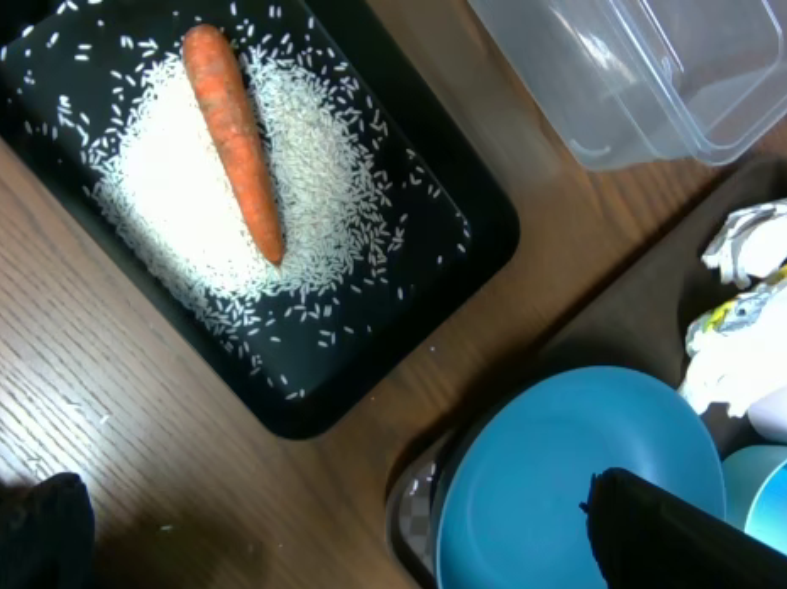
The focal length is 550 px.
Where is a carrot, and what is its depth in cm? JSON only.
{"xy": [214, 70], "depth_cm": 28.1}
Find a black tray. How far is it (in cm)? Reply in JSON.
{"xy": [461, 225], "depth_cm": 34.4}
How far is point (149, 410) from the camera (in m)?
0.307
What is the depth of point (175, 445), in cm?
31.2
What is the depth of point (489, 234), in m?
0.341
